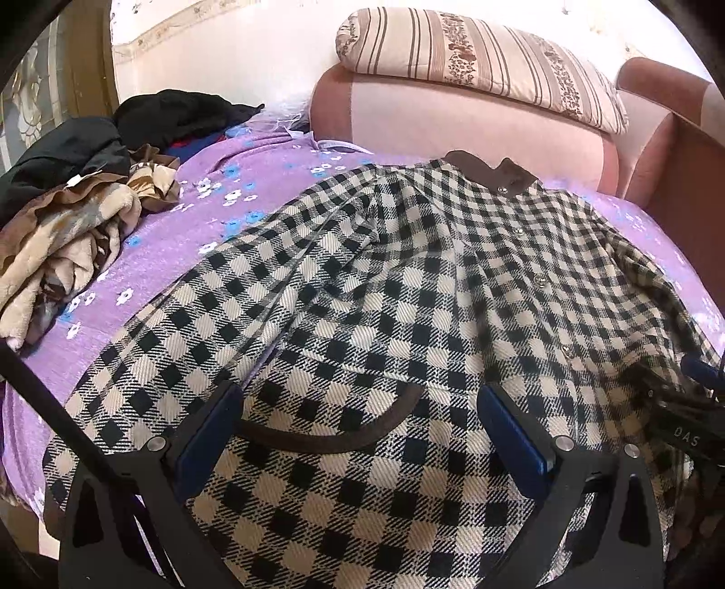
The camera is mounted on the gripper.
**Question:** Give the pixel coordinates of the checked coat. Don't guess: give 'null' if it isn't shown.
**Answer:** (385,281)

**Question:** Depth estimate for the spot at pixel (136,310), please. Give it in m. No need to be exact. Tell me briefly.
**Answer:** I'd say 0.20 m.

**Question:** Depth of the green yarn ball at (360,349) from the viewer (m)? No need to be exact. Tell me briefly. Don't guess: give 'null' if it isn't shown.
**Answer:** null

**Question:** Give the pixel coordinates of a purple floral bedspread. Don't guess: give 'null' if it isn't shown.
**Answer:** (190,235)

